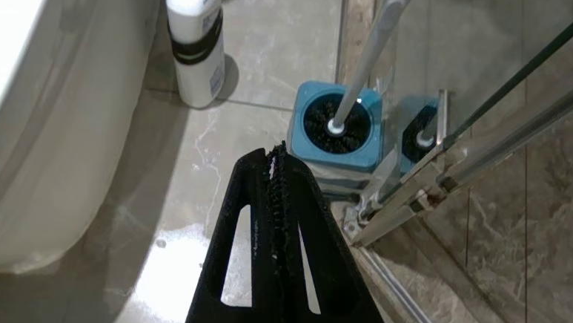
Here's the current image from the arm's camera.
What's the z-distance of the spot at column 100, row 211 from the camera?
Answer: 59.7 centimetres.
Say the depth of the spot at column 231, row 32.
Answer: 72.9 centimetres.
For this image, determine the depth of the spot at column 167, row 282.
Answer: I'd estimate 57.7 centimetres.
At what distance from the camera does the spot at column 180, row 225 appear?
Answer: The camera is 60.5 centimetres from the spot at column 180, row 225.
The spot at column 536, row 105 and the spot at column 30, row 253: which is further from the camera?
Answer: My answer is the spot at column 30, row 253.
Can you tell how far the spot at column 342, row 197 is from the camera?
Answer: I'd say 57.9 centimetres.
Q: distance between the spot at column 100, row 211 and the spot at column 30, row 253?
Answer: Estimated: 10.5 centimetres.
